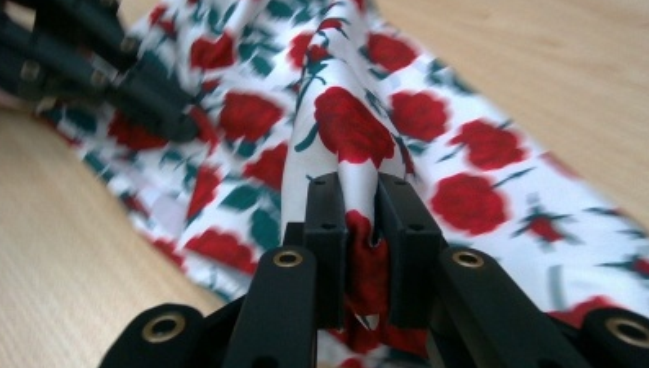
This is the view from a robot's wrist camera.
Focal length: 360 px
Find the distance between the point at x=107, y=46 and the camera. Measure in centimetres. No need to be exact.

16 centimetres.

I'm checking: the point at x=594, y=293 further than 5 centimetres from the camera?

Yes.

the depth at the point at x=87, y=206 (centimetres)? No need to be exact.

17 centimetres.

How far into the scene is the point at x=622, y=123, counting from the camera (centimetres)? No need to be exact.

19 centimetres.

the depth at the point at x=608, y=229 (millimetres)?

107 millimetres.

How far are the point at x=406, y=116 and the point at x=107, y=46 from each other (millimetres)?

147 millimetres.

